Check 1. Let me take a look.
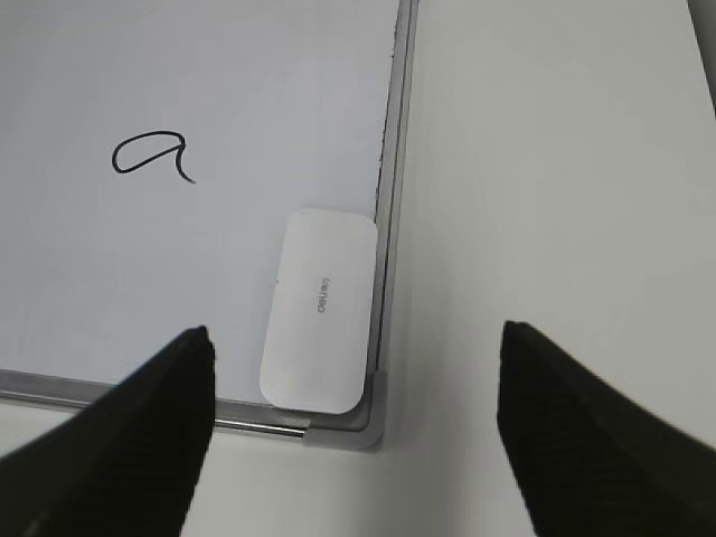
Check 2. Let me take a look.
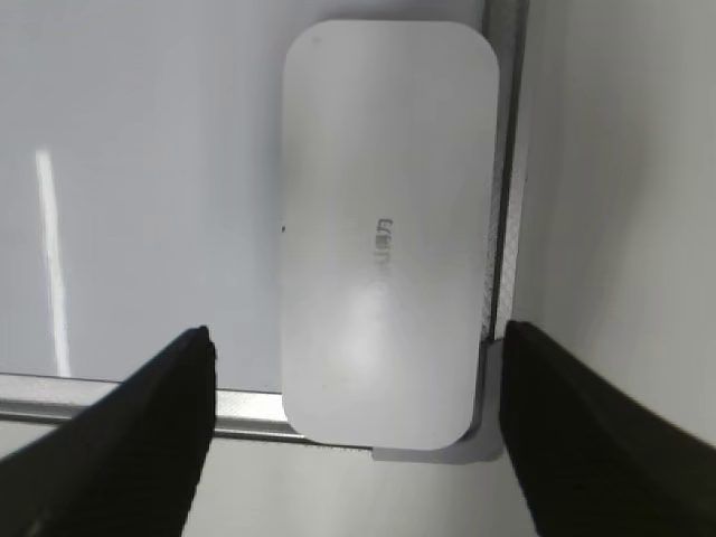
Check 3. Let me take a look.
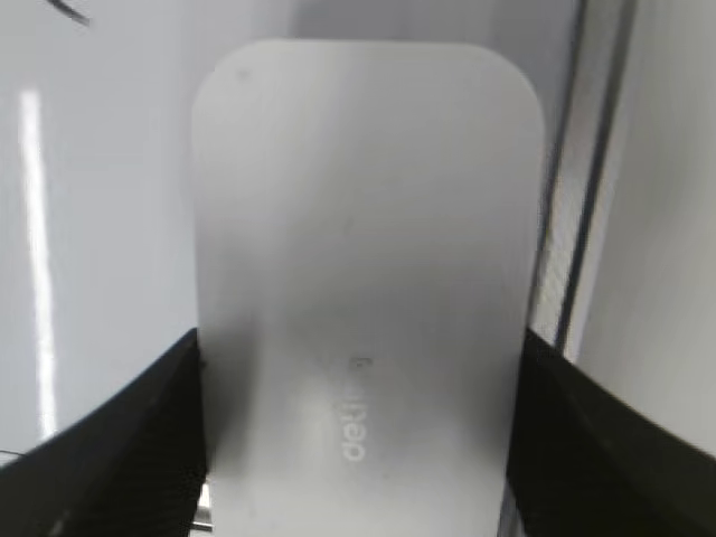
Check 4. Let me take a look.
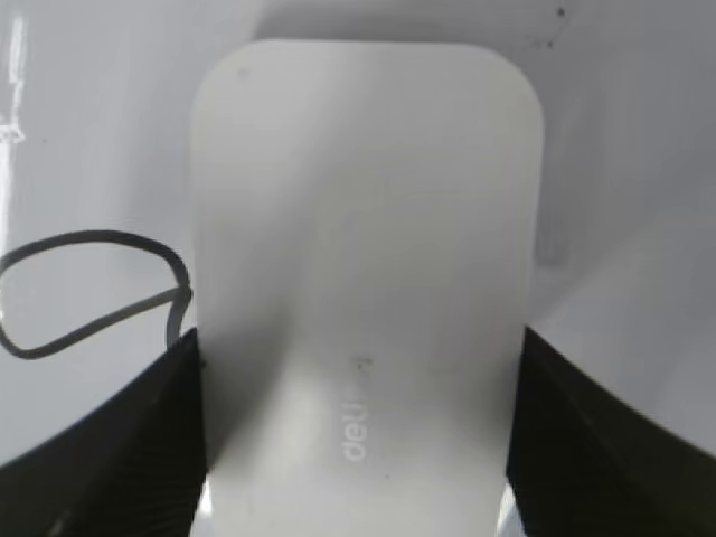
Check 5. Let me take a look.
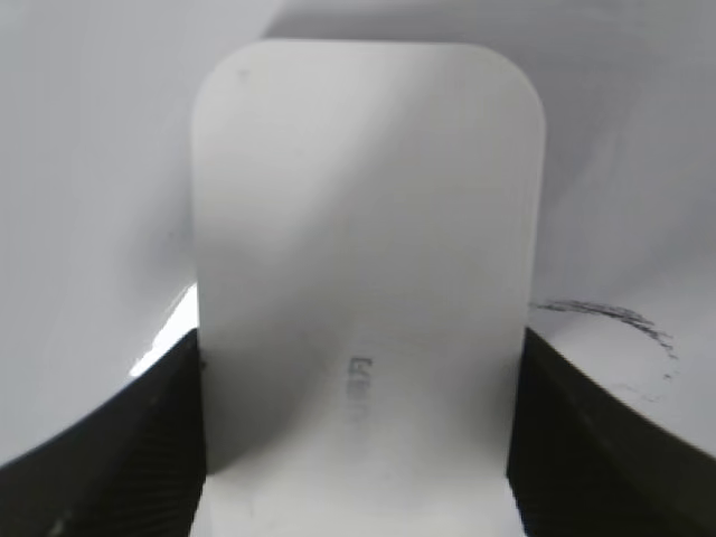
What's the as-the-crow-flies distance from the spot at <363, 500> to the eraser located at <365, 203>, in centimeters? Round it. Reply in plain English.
Around 6 cm, point to point.
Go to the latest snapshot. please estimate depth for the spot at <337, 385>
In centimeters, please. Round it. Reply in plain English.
10 cm, roughly.
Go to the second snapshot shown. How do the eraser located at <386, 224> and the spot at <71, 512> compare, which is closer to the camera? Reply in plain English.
the spot at <71, 512>
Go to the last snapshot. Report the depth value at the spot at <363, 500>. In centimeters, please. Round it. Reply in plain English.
Around 11 cm.
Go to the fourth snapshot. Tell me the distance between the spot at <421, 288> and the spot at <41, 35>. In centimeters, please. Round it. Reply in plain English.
Somewhere around 11 cm.
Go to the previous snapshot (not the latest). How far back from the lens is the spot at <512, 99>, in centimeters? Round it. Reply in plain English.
Roughly 9 cm.
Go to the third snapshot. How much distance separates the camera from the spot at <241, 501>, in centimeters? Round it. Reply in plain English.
Depth: 11 cm.
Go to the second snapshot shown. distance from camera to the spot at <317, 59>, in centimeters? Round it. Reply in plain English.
Depth: 17 cm.
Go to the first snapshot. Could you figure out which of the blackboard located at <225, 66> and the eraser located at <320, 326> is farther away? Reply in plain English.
Looks like the blackboard.
